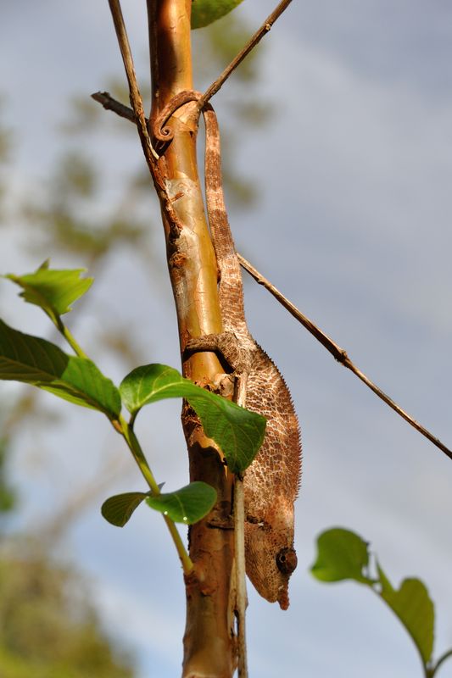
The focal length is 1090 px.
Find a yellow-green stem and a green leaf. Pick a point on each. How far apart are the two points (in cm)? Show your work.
Yellow-green stem: pixel (154, 489), depth ≈ 48.9 cm
Green leaf: pixel (204, 404), depth ≈ 51.9 cm
Offset across the image ≈ 4.2 cm
Depth offset = 51.9 - 48.9 = 3.0 cm
Straight-line distance = √(offset across the image² + depth offset²) = √(4.2² + 3.0²) = 5.2 cm
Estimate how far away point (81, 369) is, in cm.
47.5
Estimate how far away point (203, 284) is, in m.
0.600
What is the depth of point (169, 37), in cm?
66.5
